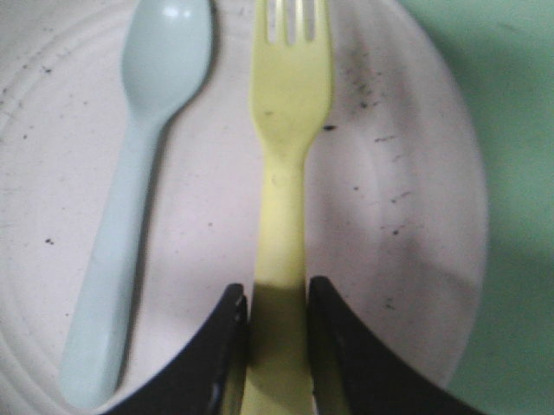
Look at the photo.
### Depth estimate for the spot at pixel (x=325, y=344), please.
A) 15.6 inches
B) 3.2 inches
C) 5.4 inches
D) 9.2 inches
B

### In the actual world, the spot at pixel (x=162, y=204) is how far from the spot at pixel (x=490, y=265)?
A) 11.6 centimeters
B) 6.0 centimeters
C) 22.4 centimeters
A

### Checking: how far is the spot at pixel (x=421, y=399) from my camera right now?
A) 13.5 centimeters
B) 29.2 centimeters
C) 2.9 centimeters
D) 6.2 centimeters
D

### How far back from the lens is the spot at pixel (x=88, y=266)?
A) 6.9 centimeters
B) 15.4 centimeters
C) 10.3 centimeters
B

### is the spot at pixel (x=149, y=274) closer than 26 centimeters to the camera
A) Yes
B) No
A

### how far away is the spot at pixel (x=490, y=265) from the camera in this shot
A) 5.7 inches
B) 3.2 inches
A

